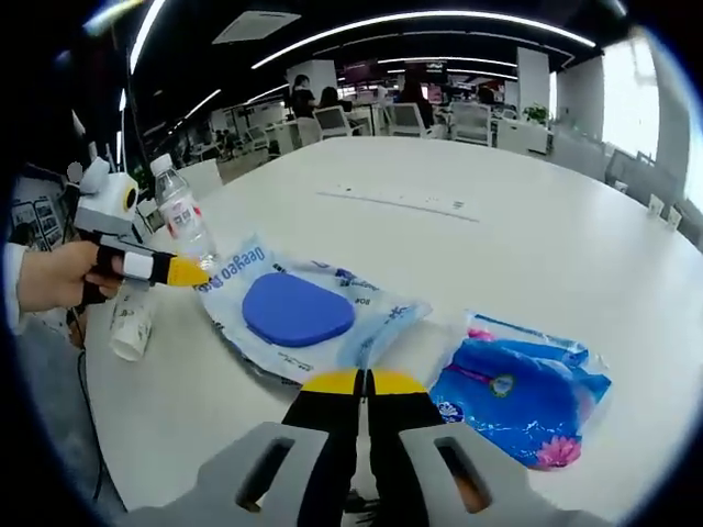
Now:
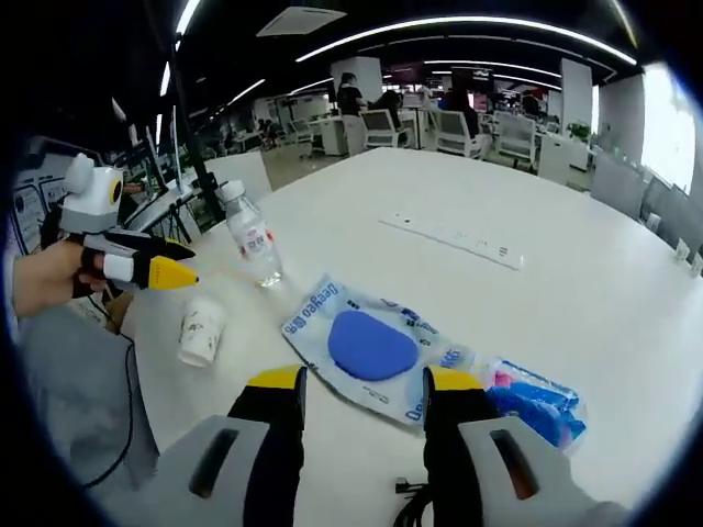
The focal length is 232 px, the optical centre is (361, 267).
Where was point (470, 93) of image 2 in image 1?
[424, 86]
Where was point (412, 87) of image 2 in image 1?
[366, 86]
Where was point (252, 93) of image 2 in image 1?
[208, 104]
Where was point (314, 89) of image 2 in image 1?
[271, 96]
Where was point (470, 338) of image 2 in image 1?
[426, 292]
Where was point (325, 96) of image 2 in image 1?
[281, 102]
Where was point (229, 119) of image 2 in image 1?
[187, 132]
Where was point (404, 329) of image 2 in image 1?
[337, 290]
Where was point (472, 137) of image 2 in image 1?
[427, 128]
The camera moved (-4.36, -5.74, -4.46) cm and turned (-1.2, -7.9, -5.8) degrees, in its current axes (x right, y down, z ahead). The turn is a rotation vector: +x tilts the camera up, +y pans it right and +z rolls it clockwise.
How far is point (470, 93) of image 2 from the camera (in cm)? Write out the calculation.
In image 1: (424, 86)
Lens distortion: too large to triangulate
Depth by eye ≈ 206.8 cm
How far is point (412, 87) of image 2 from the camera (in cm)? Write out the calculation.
In image 1: (366, 86)
Lens distortion: too large to triangulate
Depth by eye ≈ 258.4 cm
